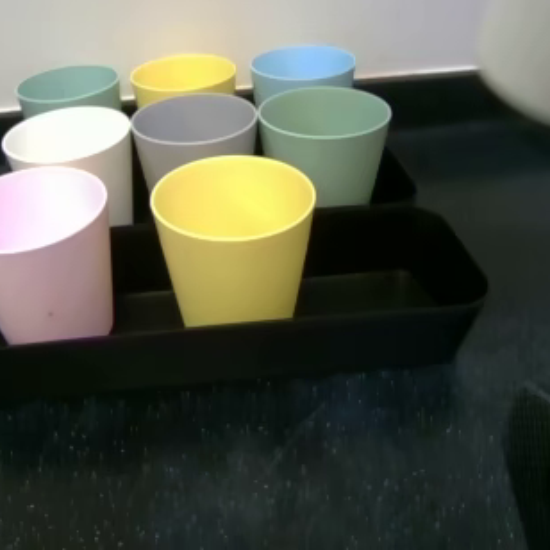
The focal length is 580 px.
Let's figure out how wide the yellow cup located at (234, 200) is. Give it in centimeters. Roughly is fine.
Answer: Somewhere near 7cm.
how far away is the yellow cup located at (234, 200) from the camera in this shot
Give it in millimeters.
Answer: Maybe 331mm.
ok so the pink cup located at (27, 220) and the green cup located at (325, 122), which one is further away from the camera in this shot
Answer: The green cup, by depth.
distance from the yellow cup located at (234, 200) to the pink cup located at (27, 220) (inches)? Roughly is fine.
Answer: ~5in
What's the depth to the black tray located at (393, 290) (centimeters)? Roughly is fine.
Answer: That's 36cm.
